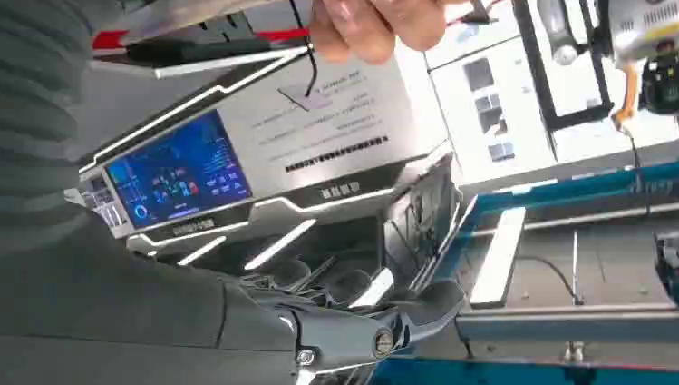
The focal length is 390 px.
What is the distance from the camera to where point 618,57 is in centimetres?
135.3

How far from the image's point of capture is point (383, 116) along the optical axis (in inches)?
180.44

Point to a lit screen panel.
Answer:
(178, 172)

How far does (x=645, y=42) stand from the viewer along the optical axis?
1.272 m

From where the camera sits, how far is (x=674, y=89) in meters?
1.368

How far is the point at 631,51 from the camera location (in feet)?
4.311

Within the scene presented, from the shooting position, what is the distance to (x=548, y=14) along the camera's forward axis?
1425 mm
